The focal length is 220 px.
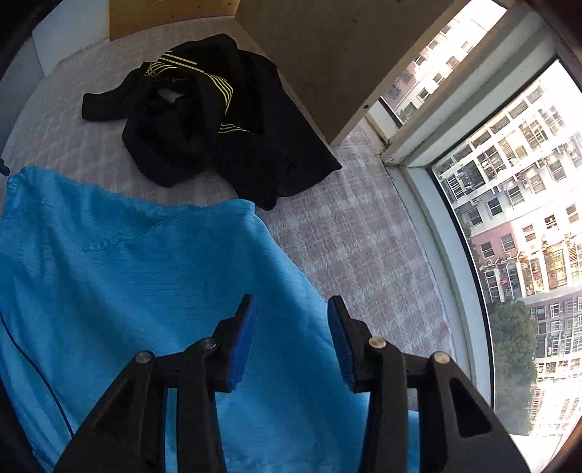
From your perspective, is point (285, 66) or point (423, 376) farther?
point (285, 66)

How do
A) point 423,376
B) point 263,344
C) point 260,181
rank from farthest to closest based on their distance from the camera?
point 260,181
point 263,344
point 423,376

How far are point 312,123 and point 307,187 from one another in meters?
0.111

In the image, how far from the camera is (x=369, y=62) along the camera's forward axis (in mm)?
176

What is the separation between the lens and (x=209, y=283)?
0.181m

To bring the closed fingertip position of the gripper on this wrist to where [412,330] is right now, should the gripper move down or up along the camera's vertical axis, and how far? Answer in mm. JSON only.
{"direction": "down", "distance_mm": 73}

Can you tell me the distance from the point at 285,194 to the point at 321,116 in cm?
13.3

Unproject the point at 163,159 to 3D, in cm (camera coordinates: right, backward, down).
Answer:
(-14.5, -21.2, -9.4)

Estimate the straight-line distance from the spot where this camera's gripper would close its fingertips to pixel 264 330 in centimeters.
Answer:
6.0

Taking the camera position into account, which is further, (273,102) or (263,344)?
(273,102)

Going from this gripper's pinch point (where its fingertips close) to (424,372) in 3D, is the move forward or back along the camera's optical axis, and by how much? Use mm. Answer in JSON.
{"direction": "back", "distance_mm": 68}

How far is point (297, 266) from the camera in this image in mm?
225

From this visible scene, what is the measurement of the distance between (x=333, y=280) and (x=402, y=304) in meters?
0.098

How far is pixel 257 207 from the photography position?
0.234 m

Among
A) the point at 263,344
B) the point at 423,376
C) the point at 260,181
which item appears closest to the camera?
the point at 423,376

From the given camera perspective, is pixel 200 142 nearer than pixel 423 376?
No

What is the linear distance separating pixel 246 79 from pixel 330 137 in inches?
5.43

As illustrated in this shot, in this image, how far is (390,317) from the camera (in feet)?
0.765

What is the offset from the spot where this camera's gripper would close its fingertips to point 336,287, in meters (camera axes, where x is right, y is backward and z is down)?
(0.045, -0.098, 0.011)

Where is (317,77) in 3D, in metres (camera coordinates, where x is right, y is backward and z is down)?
(0.034, -0.248, -0.227)

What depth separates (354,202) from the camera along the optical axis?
0.866 ft

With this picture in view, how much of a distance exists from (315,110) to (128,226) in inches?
10.92

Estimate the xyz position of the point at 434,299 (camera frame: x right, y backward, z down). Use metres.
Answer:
(0.197, -0.258, 0.080)

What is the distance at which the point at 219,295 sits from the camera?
0.179m

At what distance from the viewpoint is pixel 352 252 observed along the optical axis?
244 mm

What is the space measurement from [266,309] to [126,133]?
0.921 feet

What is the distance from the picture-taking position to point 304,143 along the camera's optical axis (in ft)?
0.826
